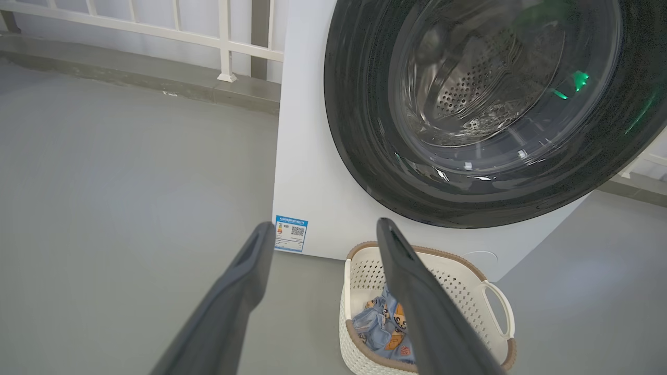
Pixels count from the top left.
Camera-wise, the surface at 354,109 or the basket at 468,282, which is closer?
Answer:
The surface at 354,109 is in front.
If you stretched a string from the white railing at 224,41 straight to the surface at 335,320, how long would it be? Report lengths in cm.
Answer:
Close to 97.3 centimetres.
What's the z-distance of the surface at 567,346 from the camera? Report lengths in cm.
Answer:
Close to 53.8 centimetres.
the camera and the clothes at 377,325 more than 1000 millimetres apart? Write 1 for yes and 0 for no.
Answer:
0
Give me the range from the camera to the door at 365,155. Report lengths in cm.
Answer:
Close to 37.7 centimetres.
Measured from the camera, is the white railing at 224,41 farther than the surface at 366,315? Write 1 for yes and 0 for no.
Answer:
1
